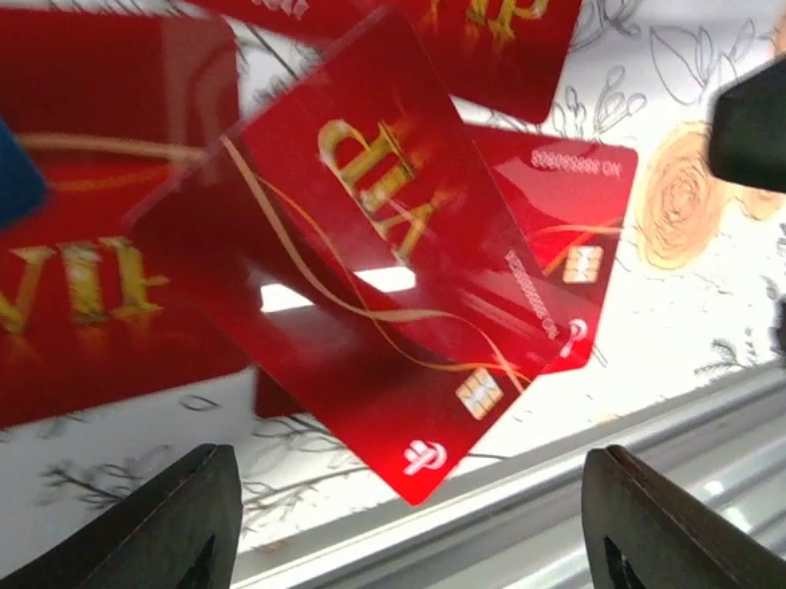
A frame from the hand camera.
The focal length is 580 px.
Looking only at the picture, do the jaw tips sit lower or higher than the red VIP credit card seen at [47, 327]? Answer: lower
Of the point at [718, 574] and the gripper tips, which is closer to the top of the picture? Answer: the gripper tips
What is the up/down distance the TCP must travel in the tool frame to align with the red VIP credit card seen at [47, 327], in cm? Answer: 3.1 cm up
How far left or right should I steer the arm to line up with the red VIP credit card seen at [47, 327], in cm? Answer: 5.0 cm to the left
